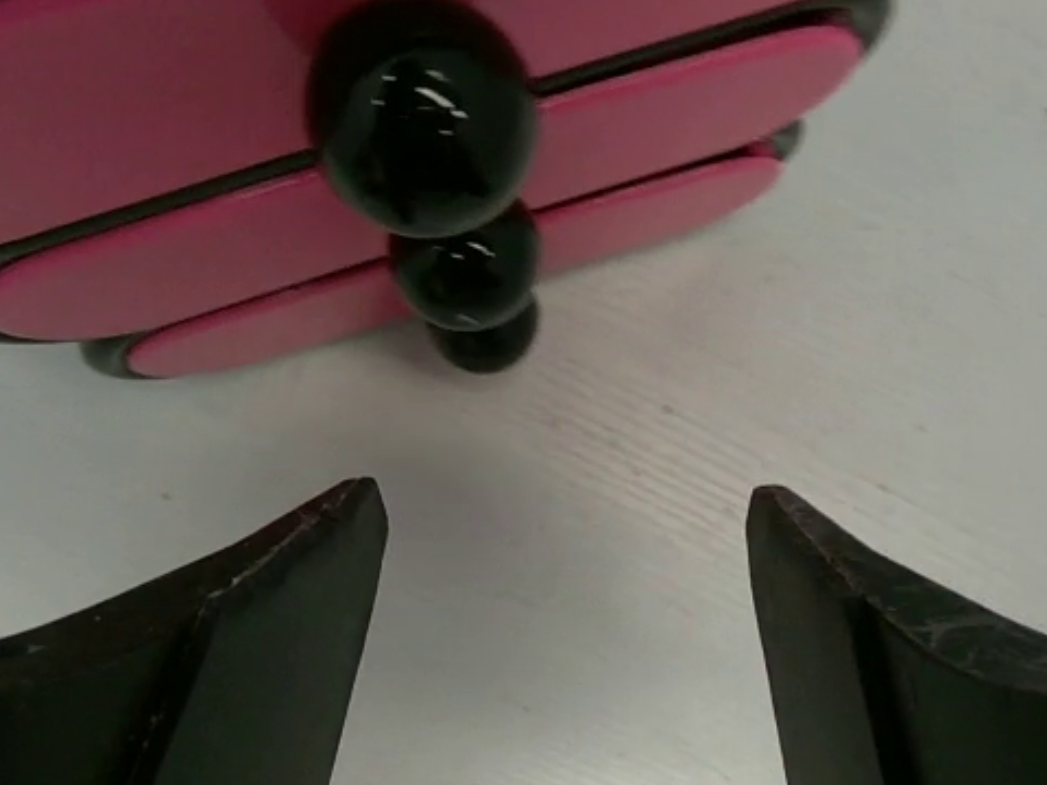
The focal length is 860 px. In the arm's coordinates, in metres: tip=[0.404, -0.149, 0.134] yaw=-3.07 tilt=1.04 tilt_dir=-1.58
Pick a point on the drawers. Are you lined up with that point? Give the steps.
Drawers: at (563, 97)
Where the gripper would land if lowered straight down: (525, 517)
Gap right in the picture: about -0.001 m
Gap up in the picture: about 0.070 m
Picture right, in the arm's axes = (cos(yaw), sin(yaw)) = (cos(-3.07), sin(-3.07)) = (-0.997, -0.072)
Picture up, in the arm's axes = (-sin(yaw), cos(yaw)) = (0.072, -0.997)
Move = gap right * picture right + gap up * picture up = -0.001 * (-0.997, -0.072) + 0.070 * (0.072, -0.997) = (0.006, -0.070) m
Goal = tip + move = (0.404, -0.149) + (0.006, -0.070) = (0.410, -0.219) m
Distance to move = sqrt(0.006^2 + (-0.070)^2) = 0.070 m
Lined up (within 0.02 m)? 0.070 >= 0.02, so no
